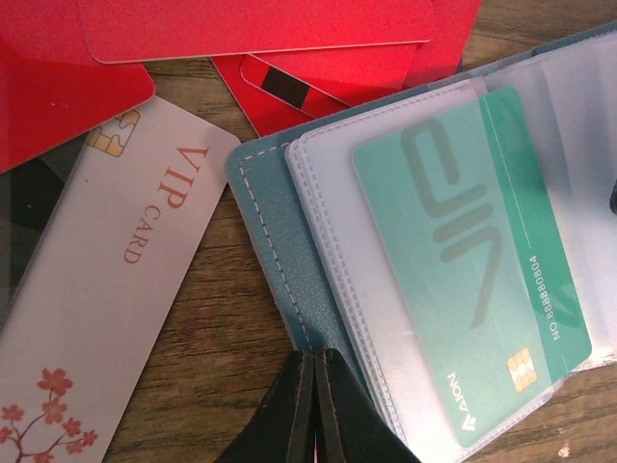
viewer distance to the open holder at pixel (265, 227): 3.4 in
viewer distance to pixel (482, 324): 4.0 in
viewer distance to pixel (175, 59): 3.4 in
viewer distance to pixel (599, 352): 4.6 in
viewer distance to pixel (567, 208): 4.3 in
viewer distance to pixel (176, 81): 3.4 in
